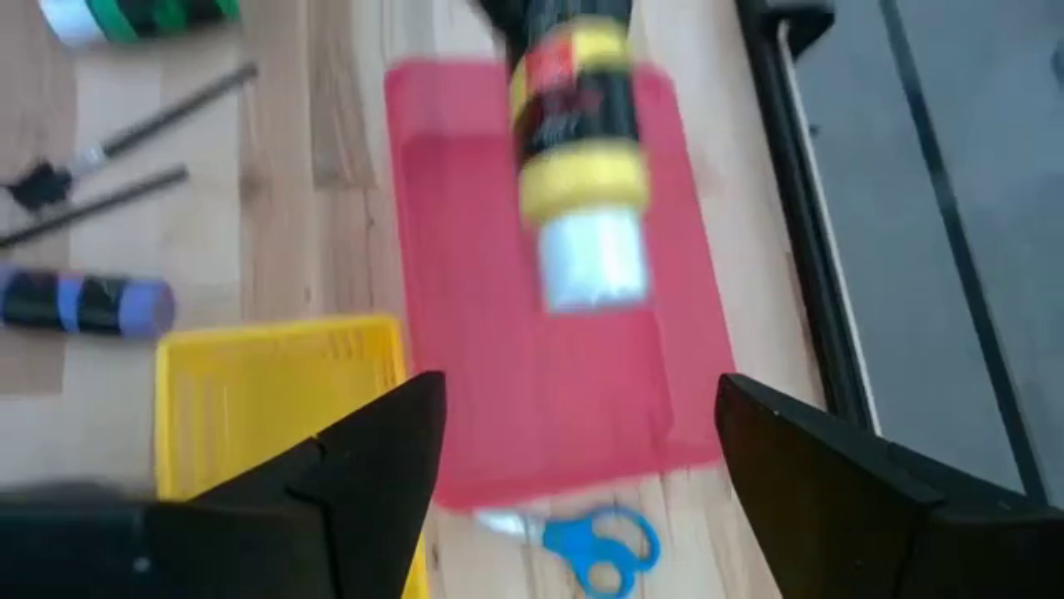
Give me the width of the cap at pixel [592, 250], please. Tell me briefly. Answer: Somewhere near 26 mm.
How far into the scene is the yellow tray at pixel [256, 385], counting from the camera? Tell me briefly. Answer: Estimated at 312 mm.
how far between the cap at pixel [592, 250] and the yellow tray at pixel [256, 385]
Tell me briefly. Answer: Just about 260 mm.
